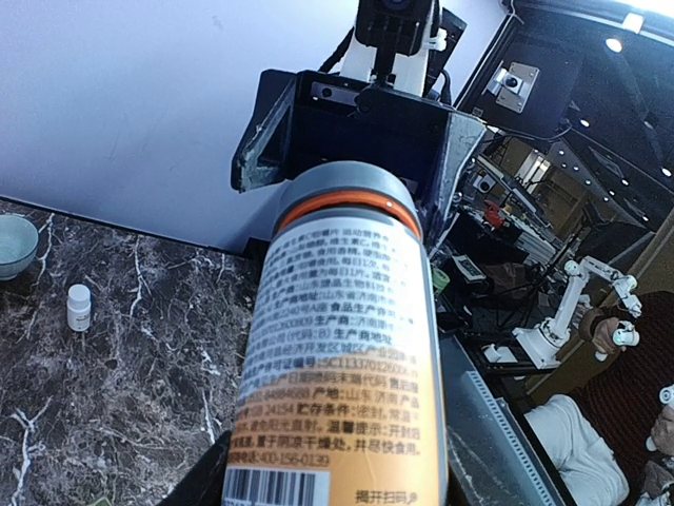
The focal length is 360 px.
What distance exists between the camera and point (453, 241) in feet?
11.548

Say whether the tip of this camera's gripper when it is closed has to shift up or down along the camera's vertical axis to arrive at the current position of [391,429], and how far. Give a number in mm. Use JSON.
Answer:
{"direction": "up", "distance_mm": 21}

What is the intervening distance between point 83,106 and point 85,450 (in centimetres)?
53.5

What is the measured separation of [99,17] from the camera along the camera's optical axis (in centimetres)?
41.5

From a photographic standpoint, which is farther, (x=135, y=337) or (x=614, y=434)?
(x=614, y=434)

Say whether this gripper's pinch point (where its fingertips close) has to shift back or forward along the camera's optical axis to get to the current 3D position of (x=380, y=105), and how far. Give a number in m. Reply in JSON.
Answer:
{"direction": "forward", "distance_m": 0.097}

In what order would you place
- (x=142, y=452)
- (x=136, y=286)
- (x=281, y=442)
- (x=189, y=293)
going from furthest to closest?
(x=189, y=293)
(x=136, y=286)
(x=142, y=452)
(x=281, y=442)

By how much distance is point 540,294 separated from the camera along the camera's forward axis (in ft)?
11.555

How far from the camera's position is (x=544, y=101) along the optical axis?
23.92 inches

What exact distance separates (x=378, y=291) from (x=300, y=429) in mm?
35

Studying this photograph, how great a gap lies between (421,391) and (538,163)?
5259 mm

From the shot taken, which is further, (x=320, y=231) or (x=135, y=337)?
(x=135, y=337)

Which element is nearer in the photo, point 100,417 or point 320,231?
point 320,231

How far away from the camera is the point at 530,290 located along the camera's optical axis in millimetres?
3436

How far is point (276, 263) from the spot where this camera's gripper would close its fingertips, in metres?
0.054

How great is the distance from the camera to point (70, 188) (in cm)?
56.4

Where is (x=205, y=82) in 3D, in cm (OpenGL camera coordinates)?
(-21.0, 29.5, -55.0)

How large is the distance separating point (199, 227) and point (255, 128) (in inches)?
23.95

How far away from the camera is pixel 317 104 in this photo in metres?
0.206

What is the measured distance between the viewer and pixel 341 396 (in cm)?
6.5

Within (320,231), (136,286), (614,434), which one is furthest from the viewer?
(614,434)

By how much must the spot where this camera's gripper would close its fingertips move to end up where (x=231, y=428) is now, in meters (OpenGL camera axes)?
(-0.123, -0.161, -0.311)

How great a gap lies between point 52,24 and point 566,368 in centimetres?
249.6

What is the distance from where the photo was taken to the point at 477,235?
3372 mm

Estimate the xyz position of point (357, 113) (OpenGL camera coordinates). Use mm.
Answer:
(17, 80, -195)

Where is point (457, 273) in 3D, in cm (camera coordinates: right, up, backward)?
(112.5, -16.4, -301.5)

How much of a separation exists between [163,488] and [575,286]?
43.26 inches
